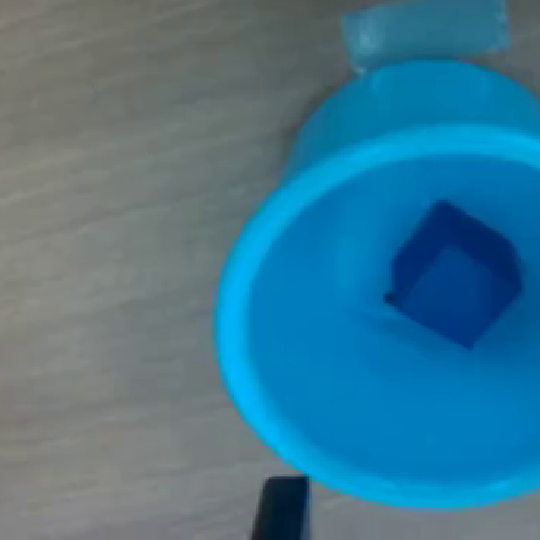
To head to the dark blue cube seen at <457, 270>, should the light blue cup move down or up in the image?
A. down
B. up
B.

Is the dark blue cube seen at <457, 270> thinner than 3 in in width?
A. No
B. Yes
B.

